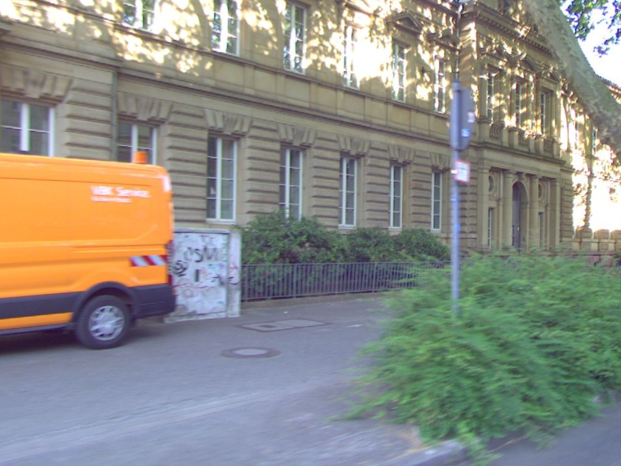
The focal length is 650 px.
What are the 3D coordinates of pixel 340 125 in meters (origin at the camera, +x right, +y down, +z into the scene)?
(0.97, -3.27, 20.40)

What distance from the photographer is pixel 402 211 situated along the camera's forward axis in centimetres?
2313

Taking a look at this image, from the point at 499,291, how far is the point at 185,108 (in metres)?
11.4

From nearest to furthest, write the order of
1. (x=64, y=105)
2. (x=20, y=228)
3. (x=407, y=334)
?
(x=407, y=334) < (x=20, y=228) < (x=64, y=105)

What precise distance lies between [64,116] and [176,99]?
3.18 metres

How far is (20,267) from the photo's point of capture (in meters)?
7.92

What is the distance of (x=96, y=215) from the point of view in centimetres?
856

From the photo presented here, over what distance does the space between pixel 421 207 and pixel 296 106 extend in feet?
22.3

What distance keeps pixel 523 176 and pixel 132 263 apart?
72.0 feet

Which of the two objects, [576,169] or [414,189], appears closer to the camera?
[414,189]

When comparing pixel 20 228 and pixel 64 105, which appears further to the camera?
pixel 64 105

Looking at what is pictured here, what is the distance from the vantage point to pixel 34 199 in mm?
8052

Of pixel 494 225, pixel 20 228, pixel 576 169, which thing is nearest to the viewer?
pixel 20 228

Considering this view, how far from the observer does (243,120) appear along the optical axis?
17724 millimetres

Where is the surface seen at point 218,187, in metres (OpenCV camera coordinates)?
(-2.45, -1.19, 17.59)

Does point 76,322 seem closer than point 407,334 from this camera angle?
No

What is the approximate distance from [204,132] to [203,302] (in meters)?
6.32

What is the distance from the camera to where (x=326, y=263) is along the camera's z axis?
16.7m

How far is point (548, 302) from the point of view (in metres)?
6.39

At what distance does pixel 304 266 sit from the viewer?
624 inches

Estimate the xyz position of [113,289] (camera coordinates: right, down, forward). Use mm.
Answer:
(-2700, 753, 9053)

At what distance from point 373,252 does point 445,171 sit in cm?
811

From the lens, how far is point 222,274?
39.1ft
